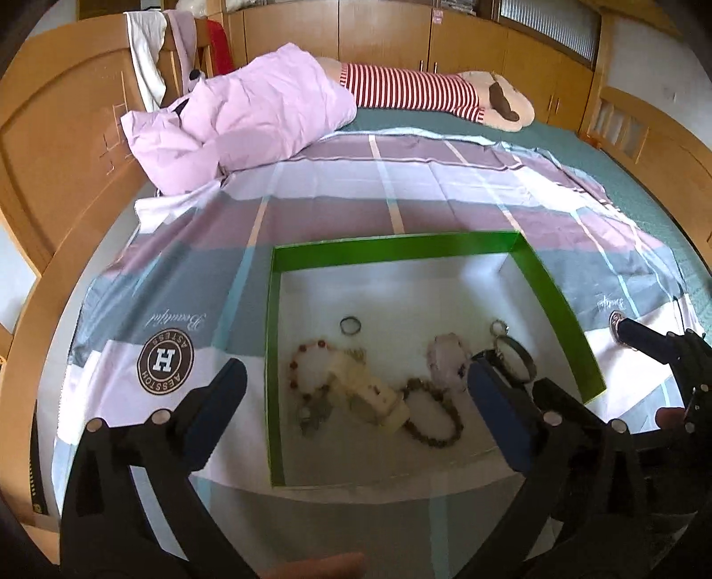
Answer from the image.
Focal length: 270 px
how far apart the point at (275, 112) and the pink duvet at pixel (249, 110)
5.6 cm
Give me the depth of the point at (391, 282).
30.4 cm
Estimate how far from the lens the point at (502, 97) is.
71.6 cm
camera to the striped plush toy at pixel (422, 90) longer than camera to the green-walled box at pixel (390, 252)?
yes
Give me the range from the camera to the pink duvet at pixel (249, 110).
44.9 cm
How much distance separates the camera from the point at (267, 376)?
17.0 cm
